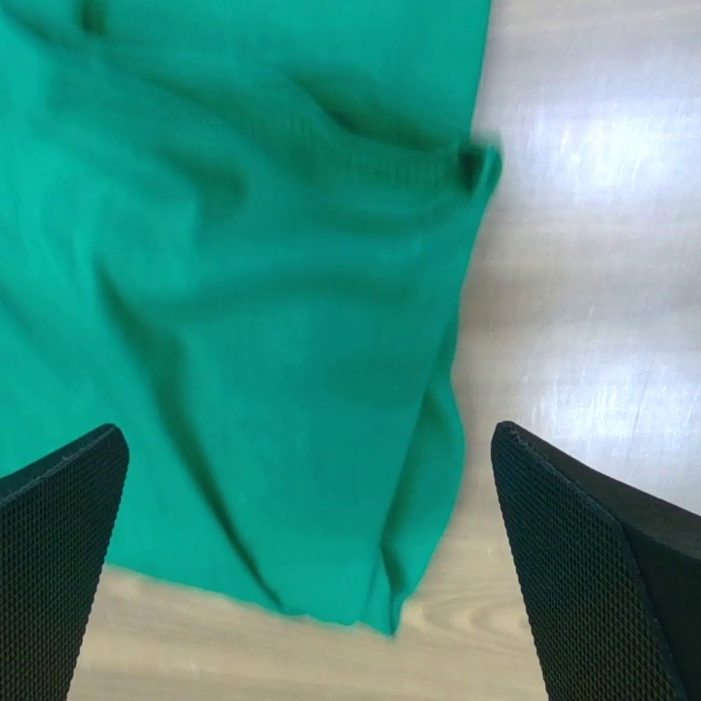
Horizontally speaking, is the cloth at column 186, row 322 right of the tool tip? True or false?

false

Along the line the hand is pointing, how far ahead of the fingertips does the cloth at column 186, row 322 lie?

about 9.2 cm

